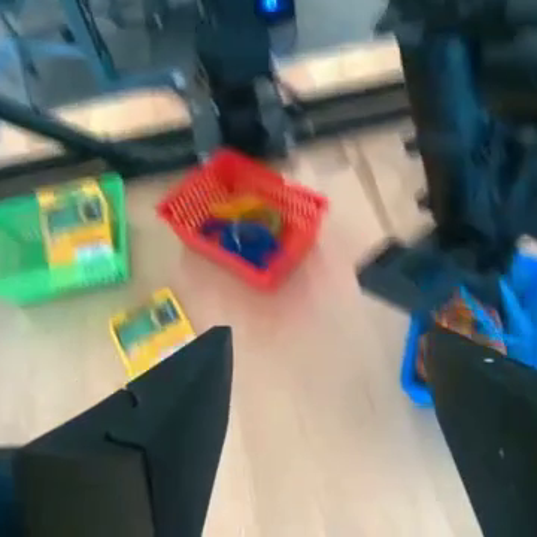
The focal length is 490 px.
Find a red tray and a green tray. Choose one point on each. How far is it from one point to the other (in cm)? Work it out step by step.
Red tray: pixel (230, 176), depth ≈ 56.5 cm
Green tray: pixel (15, 276), depth ≈ 47.9 cm
Offset in the image plane ≈ 23.4 cm
Depth offset = 56.5 - 47.9 = 8.6 cm
Distance = √(offset in the image plane² + depth offset²) = √(23.4² + 8.6²) = 24.9 cm
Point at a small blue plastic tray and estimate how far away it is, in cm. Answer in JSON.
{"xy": [528, 288], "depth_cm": 44.9}
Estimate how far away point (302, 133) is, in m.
0.626
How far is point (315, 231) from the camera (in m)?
0.511
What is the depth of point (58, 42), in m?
2.223
